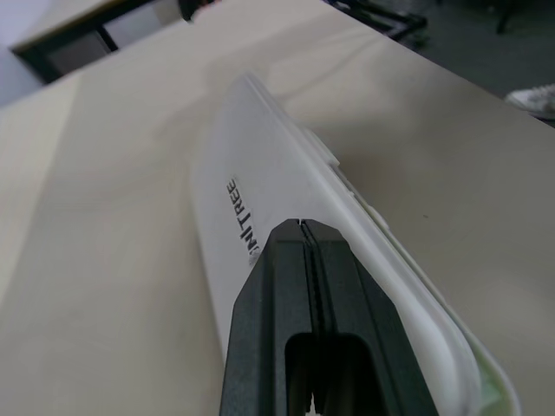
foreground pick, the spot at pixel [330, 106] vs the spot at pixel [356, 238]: the spot at pixel [356, 238]
